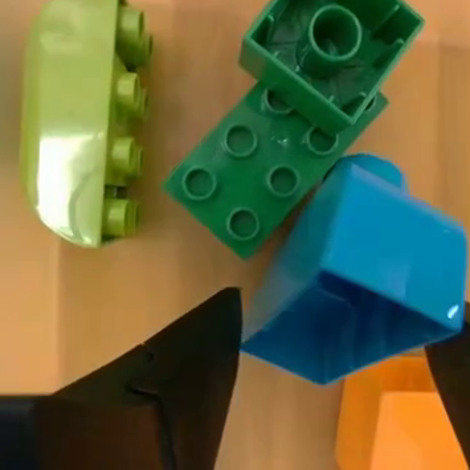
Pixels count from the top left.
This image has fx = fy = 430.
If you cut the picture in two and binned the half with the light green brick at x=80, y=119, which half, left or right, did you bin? Left.
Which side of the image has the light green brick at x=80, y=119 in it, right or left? Left.
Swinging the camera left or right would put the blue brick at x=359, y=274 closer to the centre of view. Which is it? Right.
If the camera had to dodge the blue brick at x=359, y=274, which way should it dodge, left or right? Left.
